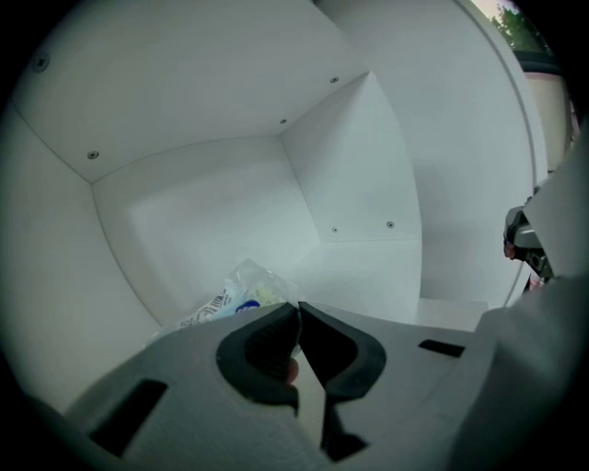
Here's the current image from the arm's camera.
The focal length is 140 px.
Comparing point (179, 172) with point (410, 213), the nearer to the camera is point (179, 172).
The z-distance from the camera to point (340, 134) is 9 inches.
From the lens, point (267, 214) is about 10 inches away.
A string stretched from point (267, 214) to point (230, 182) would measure 3 inches.
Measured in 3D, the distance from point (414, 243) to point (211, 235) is 14 inches.
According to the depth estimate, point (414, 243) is 8 inches from the camera.
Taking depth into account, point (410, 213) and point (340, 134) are 8 inches apart.
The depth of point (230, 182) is 8 inches.
